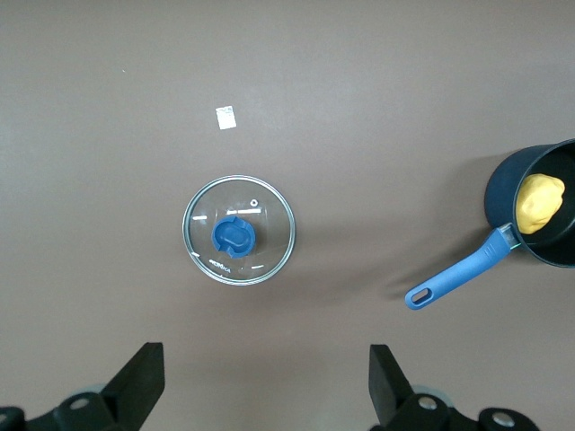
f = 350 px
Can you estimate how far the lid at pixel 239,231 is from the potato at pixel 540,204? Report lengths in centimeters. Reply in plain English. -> Somewhere around 42.3 centimeters.
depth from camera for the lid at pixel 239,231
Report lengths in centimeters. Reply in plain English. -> Around 49.3 centimeters.
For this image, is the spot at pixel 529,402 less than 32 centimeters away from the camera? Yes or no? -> No.
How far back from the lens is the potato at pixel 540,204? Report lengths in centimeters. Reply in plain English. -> Around 48.2 centimeters.
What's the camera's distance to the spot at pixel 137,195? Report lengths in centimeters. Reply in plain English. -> 53.1 centimeters or so.
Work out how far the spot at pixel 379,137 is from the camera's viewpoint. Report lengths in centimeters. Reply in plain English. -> Maybe 51.6 centimeters.
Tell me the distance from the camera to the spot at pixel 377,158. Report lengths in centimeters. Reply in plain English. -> Its depth is about 52.1 centimeters.
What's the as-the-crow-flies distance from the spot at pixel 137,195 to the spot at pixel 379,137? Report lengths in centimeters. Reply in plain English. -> I get 37.7 centimeters.
